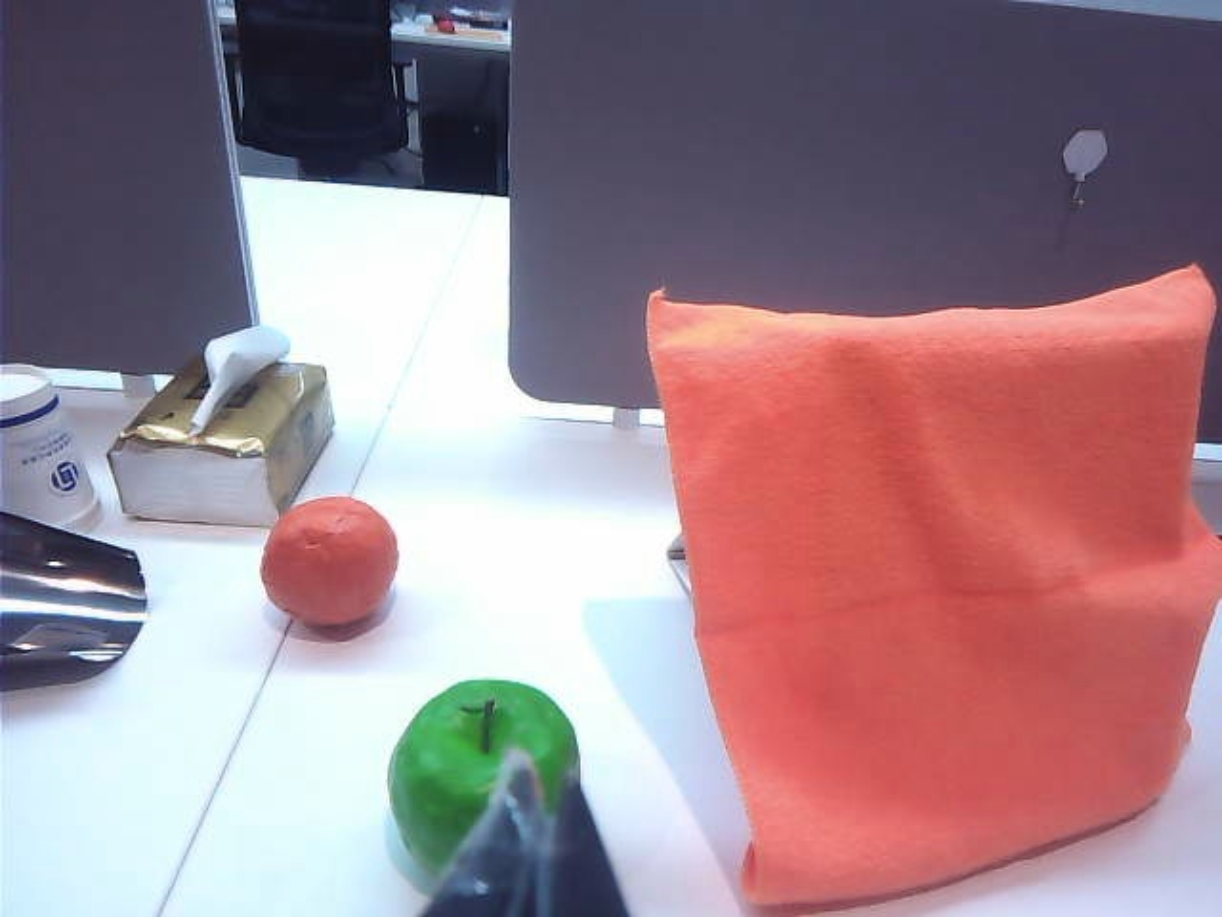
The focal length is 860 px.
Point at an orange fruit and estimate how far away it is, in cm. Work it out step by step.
Location: (333, 562)
Edge pixels: (329, 497), (329, 627)
Apparent size = 627 - 497 = 130 px
True size ≈ 7.2 cm
Depth = focal length × true size / apparent size = 860 × 7.2 / 130 = 47.6 cm
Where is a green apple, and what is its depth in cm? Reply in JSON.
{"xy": [482, 761], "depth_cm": 34.9}
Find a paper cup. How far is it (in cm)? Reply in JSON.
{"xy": [39, 449], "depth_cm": 52.0}
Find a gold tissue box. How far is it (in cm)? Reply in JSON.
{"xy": [220, 446], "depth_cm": 55.0}
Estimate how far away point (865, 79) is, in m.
0.596
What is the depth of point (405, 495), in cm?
62.5
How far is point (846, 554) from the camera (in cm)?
37.5
